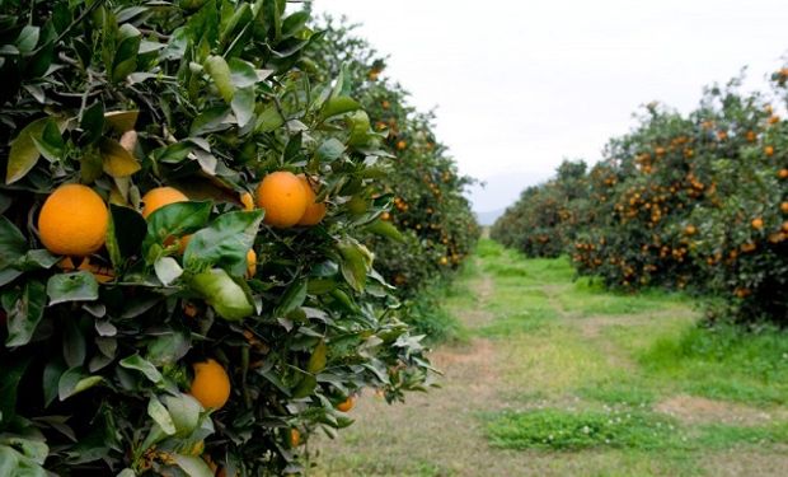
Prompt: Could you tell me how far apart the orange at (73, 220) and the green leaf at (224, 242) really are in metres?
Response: About 0.16 metres.

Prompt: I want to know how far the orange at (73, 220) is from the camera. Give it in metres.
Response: About 1.19 metres.

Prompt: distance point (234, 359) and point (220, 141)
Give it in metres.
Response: About 0.25 metres.

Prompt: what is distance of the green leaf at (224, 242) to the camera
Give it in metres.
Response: About 1.19 metres.

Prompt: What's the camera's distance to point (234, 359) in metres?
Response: About 1.31 metres.

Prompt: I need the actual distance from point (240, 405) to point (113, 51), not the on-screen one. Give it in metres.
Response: About 0.43 metres.

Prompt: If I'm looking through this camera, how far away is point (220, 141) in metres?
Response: About 1.27 metres.

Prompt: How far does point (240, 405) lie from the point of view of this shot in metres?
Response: About 1.32 metres.

